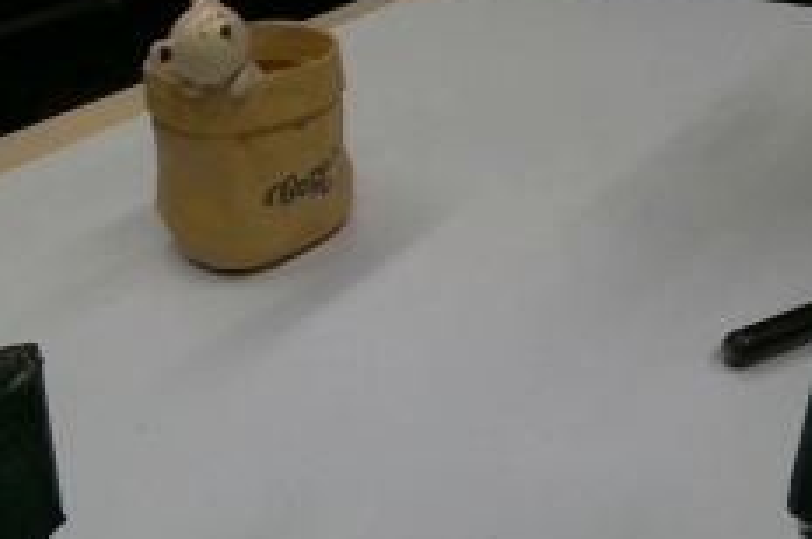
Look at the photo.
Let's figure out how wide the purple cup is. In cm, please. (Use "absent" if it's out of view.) absent
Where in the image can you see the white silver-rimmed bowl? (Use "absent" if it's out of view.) absent
